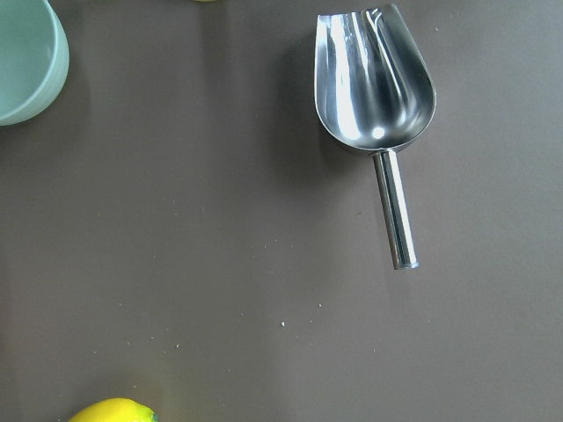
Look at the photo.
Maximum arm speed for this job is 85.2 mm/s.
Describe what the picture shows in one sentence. A shiny metal scoop lies on a dark grey-brown surface, with part of a pale green rounded object at the upper left and part of a yellow object at the bottom left.
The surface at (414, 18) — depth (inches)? 14.8 inches
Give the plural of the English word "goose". Geese
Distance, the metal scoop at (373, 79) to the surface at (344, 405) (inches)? 11.3 inches
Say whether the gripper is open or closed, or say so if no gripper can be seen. No gripper visible
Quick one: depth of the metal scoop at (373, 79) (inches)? 14.0 inches
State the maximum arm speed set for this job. The maximum arm speed is 85.2 mm/s.
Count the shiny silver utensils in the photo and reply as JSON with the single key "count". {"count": 1}
